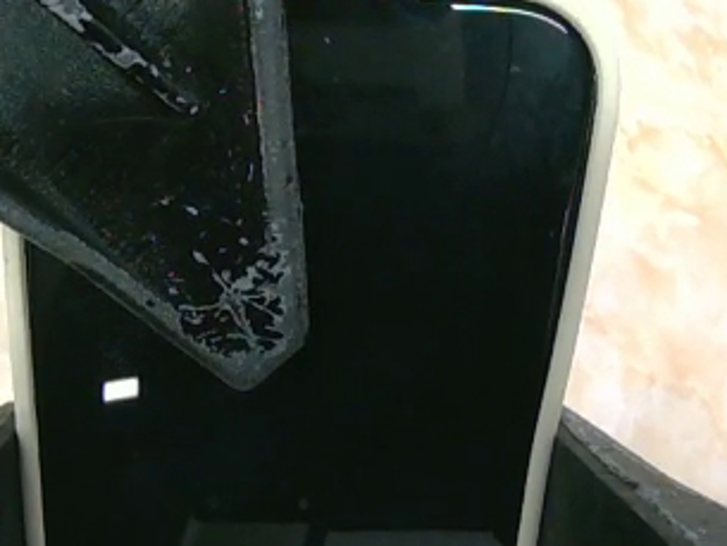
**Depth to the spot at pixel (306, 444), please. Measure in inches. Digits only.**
5.0

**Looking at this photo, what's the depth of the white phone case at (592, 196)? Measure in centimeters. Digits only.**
11.9

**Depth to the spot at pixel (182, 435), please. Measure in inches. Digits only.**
5.0

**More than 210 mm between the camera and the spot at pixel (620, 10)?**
yes

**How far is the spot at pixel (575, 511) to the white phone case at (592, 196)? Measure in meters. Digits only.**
0.039

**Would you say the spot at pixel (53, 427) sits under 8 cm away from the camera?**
no

